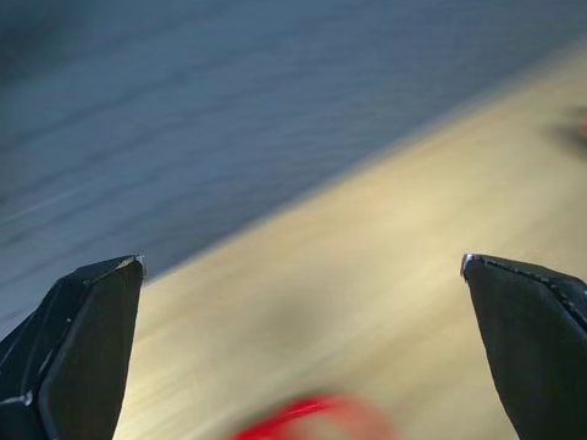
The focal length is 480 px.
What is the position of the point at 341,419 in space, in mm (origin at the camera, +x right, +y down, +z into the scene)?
(24, 102, 242)

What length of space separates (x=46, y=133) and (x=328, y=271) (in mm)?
175

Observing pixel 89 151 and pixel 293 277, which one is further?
pixel 293 277

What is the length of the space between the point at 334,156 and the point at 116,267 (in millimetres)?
248

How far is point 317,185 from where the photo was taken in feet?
1.088

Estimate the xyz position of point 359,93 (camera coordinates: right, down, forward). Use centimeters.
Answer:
(4.0, -7.8, 30.0)

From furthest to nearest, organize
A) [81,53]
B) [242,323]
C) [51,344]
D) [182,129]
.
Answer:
1. [242,323]
2. [182,129]
3. [81,53]
4. [51,344]

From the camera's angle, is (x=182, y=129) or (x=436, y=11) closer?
(x=182, y=129)

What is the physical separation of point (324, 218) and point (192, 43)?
15.1 centimetres

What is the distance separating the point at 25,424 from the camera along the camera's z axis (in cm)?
5.8

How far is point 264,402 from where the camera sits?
24.8 centimetres

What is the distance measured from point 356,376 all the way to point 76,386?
0.687 ft

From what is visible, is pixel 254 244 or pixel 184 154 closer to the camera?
pixel 184 154

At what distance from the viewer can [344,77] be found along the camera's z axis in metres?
0.283

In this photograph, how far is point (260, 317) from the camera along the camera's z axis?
0.278m

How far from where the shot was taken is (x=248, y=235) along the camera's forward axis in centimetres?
31.3

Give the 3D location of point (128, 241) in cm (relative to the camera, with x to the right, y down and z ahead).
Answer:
(-9.2, 1.2, 26.3)

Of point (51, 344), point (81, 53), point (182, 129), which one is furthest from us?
point (182, 129)

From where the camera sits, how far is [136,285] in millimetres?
102

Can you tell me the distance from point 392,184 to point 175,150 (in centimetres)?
16.2

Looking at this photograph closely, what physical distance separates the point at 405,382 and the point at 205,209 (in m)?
0.147

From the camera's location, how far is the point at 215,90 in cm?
23.4

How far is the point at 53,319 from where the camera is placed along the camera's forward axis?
0.069m
